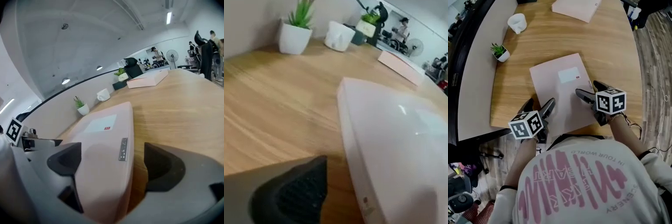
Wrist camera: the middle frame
[INFO] nearer to lens (the folder seen at (408, 152) / the plant seen at (297, 22)): folder
[INFO] pixel (385, 135) camera distance (m): 0.131
[INFO] distance camera to pixel (353, 17) (m): 0.732
[INFO] pixel (445, 10) depth from viewpoint (m): 2.606
[INFO] the cup seen at (340, 36) distance from viewpoint (m): 0.398
